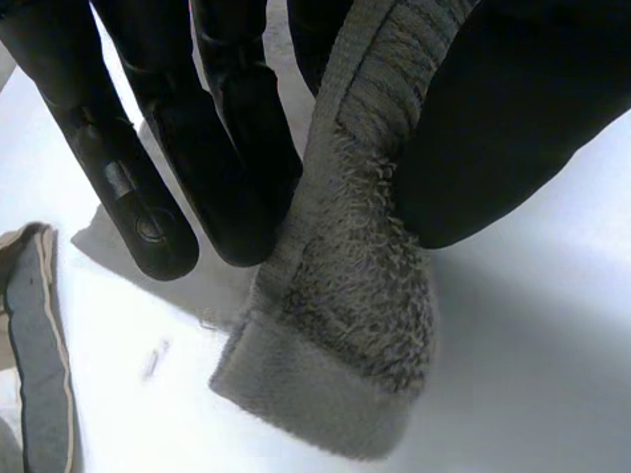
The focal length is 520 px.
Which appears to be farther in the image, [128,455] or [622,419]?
[128,455]

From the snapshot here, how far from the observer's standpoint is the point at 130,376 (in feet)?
0.98

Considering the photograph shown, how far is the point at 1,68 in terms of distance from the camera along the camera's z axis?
27.39 inches

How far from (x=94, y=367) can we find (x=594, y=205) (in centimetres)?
28.8

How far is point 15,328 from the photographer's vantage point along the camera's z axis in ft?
1.23

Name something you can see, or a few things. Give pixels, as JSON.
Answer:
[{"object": "towel", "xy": [336, 307]}]

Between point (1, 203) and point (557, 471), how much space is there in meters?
0.55

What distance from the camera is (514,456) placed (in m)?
0.20

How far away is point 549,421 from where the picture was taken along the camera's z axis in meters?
0.20

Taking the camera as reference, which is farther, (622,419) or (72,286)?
(72,286)

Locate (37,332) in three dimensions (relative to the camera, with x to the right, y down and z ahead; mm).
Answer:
(-198, 69, 362)

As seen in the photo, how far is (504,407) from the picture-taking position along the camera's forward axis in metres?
0.20

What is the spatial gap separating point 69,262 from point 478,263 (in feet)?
0.98

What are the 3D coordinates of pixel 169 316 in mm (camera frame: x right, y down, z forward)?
(-86, 47, 302)

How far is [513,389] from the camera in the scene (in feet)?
0.68

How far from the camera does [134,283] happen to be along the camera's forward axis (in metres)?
0.33

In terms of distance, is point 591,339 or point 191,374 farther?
point 191,374

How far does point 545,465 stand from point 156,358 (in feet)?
0.68
